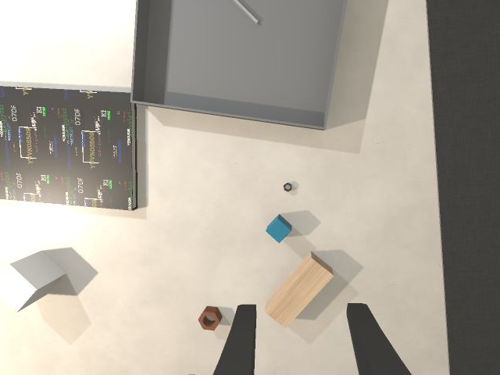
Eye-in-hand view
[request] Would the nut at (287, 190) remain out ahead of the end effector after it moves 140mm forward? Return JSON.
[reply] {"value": true}
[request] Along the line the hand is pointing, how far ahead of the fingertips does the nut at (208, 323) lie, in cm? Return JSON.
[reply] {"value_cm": 17.8}
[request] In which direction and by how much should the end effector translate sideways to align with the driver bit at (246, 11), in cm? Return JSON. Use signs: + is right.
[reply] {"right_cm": -4.0}
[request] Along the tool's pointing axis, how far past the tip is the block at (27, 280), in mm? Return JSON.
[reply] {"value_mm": 184}
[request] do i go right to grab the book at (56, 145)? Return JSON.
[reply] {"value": false}
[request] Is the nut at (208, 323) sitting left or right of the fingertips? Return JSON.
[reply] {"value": "left"}
